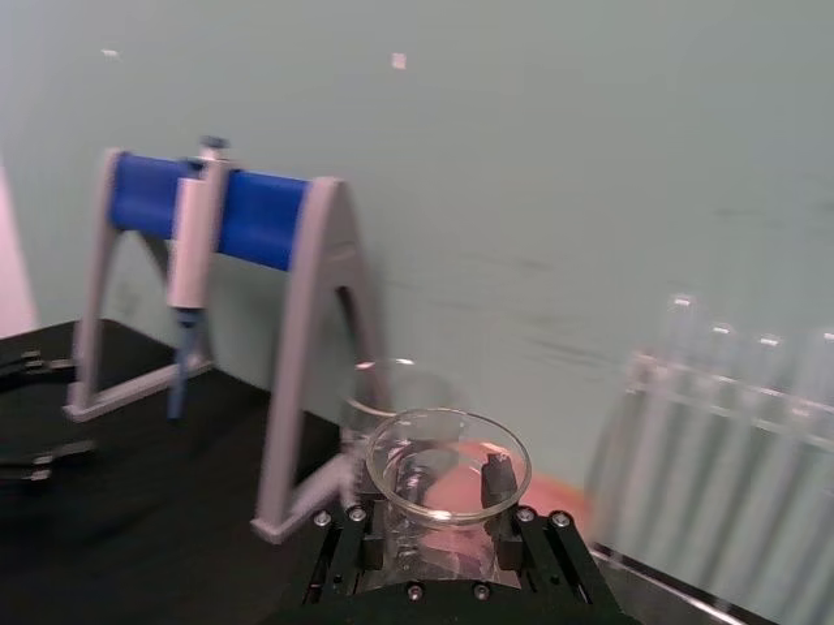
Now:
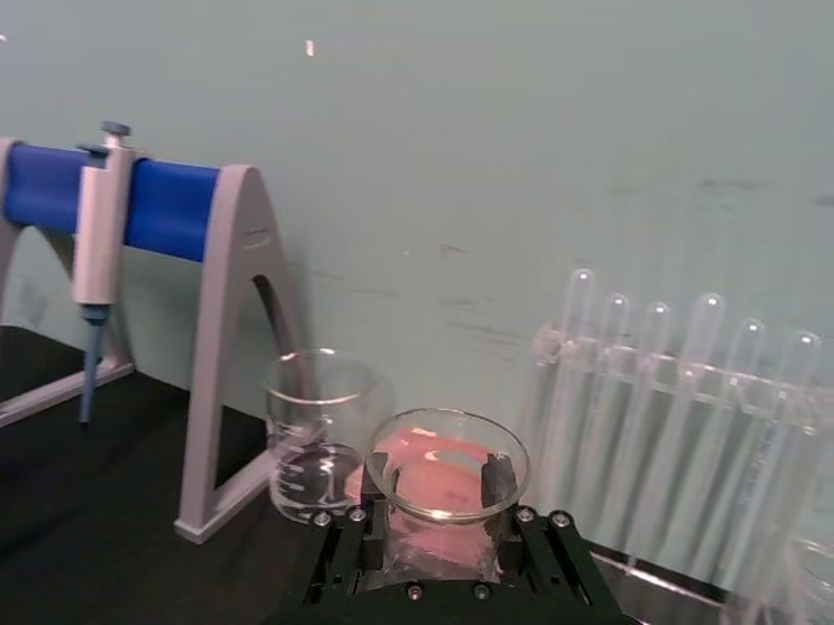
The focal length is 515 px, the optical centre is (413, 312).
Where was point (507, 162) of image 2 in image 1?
[601, 178]
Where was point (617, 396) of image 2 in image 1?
[711, 430]
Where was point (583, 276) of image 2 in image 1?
[681, 302]
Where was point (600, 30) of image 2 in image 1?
[713, 41]
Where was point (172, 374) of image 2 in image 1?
[252, 374]
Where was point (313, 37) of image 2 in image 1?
[402, 49]
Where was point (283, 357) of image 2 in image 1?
[359, 365]
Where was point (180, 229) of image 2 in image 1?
[269, 239]
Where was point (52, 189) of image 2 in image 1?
[153, 197]
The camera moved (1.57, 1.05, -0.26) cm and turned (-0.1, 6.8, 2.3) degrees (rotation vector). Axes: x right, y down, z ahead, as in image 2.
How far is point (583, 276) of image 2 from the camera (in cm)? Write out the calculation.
Match in image 1: (681, 302)
Lens distortion: small
With the camera's turn undone = (681, 302) rotated by (0.1, -6.8, -2.3) degrees = (607, 293)
Parallax in x = 607 - 583 = 24 px
Pixels from centre = 607 - 413 = 194 px
Depth = (focal length * move right - pixels from centre * move ahead) / parallax = (515 * 1.57 - 194 * (-0.26)) / 24 = (808.55 - (-50.44)) / 24 = 858.99 / 24 = 35.8 cm
